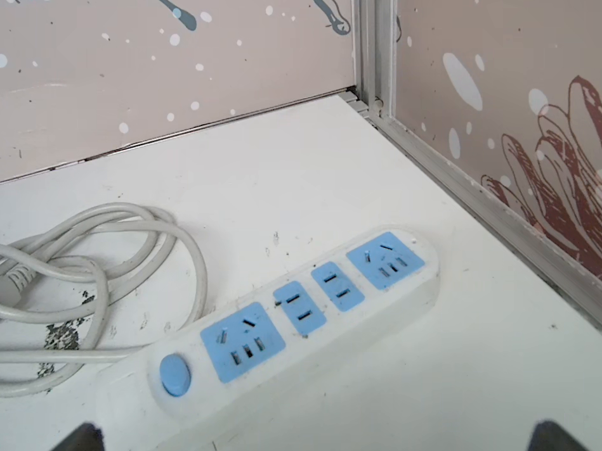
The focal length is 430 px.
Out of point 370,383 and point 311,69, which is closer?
point 370,383

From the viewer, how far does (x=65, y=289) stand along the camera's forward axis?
0.996ft

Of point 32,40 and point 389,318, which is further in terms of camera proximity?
point 32,40

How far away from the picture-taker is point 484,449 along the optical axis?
0.641ft

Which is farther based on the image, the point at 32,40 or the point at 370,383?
the point at 32,40

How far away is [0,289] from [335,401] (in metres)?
0.23

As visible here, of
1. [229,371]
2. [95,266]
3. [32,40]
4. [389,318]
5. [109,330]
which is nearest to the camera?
[229,371]

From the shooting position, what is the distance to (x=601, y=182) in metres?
0.28

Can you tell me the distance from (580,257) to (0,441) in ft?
1.26

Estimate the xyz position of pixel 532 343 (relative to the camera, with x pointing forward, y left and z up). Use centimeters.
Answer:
(23.0, -12.6, -6.0)

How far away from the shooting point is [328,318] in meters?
0.22

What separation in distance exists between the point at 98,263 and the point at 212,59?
25.0cm

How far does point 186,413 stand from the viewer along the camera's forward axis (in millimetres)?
194

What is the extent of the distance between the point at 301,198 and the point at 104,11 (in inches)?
10.42

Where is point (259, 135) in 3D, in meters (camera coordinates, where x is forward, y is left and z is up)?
(0.431, 0.041, 0.086)

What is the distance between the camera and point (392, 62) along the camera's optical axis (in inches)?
19.21

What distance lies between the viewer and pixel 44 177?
1.353 feet

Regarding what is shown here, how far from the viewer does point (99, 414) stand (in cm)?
19.8

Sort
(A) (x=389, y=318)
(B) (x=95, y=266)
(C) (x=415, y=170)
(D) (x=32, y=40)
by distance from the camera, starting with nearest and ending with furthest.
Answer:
(A) (x=389, y=318), (B) (x=95, y=266), (C) (x=415, y=170), (D) (x=32, y=40)

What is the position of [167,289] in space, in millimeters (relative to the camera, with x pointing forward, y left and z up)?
(291, 88, -39)

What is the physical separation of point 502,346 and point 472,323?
1.9 cm

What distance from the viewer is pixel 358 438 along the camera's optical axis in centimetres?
20.6

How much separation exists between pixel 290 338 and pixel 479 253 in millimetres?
144
